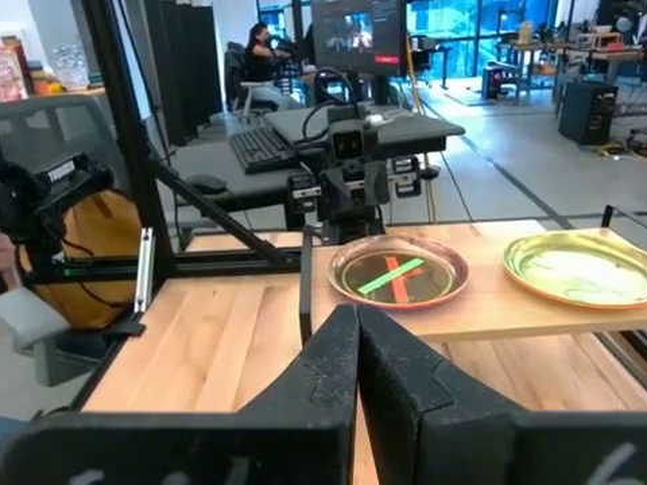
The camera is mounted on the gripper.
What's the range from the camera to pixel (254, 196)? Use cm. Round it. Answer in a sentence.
The distance from the camera to pixel (254, 196) is 107cm.
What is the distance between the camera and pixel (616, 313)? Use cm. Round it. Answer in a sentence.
The depth of pixel (616, 313) is 42cm.
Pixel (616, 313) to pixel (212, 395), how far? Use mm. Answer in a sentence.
As the crow flies, pixel (616, 313) to pixel (212, 395) is 461mm.
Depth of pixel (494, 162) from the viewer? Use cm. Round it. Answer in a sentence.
Pixel (494, 162) appears at a camera distance of 389cm.
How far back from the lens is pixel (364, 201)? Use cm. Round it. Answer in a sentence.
Pixel (364, 201) is at a depth of 64cm.
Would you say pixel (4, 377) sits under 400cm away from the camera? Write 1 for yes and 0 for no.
1
